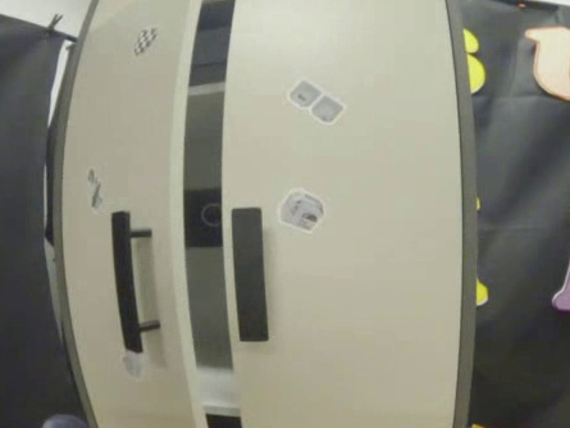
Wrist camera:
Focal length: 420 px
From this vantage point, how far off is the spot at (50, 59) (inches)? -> 43.8 in or so.
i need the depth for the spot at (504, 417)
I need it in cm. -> Its depth is about 82.4 cm.
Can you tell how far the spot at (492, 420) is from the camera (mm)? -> 830 mm from the camera.
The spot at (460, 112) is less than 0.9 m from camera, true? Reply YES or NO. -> YES
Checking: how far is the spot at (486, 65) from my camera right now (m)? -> 0.926 m from the camera.
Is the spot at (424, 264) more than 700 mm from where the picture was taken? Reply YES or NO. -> NO
